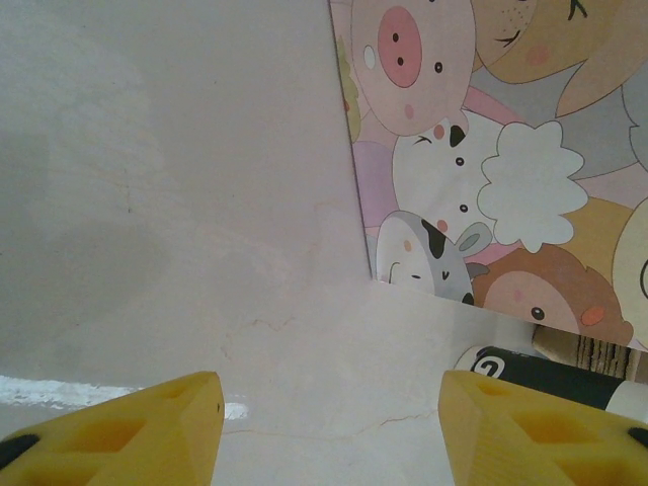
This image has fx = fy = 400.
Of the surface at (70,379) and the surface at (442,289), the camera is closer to the surface at (70,379).
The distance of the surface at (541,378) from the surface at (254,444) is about 0.17 m.
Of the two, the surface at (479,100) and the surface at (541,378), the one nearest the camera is the surface at (479,100).
